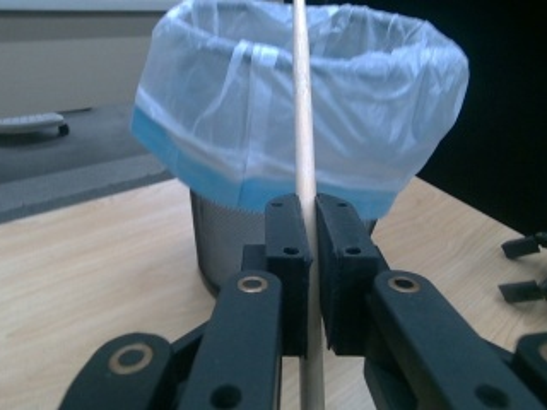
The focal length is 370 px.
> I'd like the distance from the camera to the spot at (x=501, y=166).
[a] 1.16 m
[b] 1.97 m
a
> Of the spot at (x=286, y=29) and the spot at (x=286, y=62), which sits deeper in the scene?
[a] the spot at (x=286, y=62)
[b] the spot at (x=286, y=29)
b
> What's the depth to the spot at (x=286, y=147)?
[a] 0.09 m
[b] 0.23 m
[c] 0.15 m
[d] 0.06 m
b
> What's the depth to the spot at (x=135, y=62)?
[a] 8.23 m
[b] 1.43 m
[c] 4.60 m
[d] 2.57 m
b
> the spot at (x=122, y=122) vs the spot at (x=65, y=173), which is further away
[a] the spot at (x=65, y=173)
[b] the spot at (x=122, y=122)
b
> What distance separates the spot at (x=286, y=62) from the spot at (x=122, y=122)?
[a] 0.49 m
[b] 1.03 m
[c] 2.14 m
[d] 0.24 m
c
